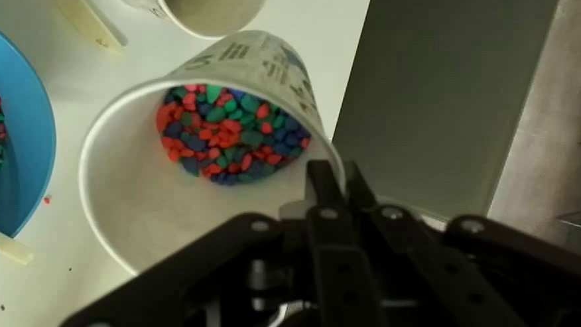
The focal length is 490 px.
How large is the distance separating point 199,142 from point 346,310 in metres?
0.135

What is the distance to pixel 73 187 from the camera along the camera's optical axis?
0.383m

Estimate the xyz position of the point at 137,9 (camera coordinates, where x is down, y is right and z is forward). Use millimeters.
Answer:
(-123, -122, 374)

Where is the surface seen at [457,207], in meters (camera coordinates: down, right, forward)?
(0.062, 0.238, 0.731)

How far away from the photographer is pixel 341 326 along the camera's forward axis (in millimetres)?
81

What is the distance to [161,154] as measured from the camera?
20.8 centimetres

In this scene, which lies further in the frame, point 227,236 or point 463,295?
point 227,236

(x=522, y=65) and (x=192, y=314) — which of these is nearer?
(x=192, y=314)

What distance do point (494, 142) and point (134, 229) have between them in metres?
0.630

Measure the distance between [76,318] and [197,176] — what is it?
5.20 inches

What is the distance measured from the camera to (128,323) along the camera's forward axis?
0.086 metres

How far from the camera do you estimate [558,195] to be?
3.563 m

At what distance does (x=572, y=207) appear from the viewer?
12.442 ft

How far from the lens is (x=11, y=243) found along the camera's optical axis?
292mm

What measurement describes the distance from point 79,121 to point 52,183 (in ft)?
0.176

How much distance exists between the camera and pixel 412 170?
0.752m

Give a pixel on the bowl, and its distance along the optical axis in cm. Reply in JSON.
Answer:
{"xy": [28, 127], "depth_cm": 30.3}

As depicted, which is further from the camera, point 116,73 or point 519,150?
point 519,150
